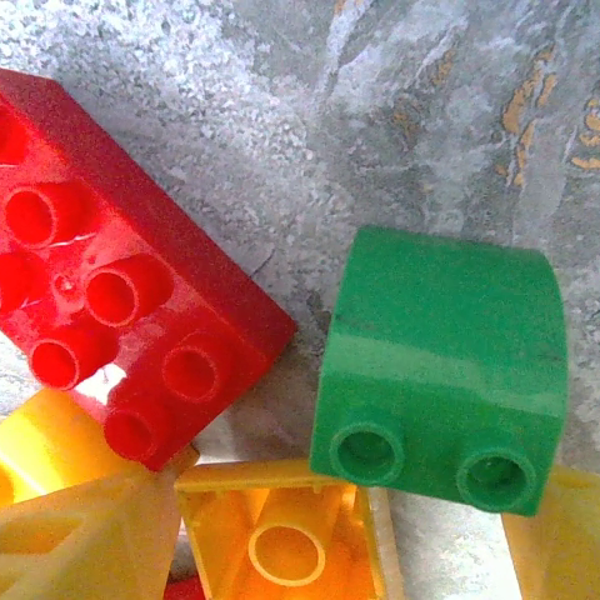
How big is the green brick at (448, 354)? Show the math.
True span ≈ 4.0 cm
Opposite edges: (428, 495), (465, 243)
Span in the image = sqrt((465 - 428)^2 + (495 - 243)^2) = 255 px
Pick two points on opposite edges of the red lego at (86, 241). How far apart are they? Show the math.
True span ≈ 3.6 cm
Opposite edges: (0, 328), (150, 179)
Span in the image = sqrt((150 - 0)^2 + (328 - 179)^2) = 211 px
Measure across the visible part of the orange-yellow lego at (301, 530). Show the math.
True span ≈ 3.3 cm
Opposite edges: (188, 530), (375, 530)
Span in the image = 375 - 188 = 187 px
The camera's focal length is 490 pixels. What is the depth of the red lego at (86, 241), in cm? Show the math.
Depth = focal length * true span / span in the image = 490 * 3.6 / 211 = 8.4 cm
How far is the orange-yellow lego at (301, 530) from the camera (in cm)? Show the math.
Depth = focal length * true span / span in the image = 490 * 3.3 / 187 = 8.6 cm
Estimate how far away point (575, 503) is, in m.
0.071
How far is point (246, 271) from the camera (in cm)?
9.1
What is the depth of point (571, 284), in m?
0.083
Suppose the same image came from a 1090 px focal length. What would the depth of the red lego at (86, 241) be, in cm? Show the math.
Depth = focal length * true span / span in the image = 1090 * 3.6 / 211 = 18.6 cm
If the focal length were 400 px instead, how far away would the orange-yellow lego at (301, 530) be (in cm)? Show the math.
Depth = focal length * true span / span in the image = 400 * 3.3 / 187 = 7.1 cm
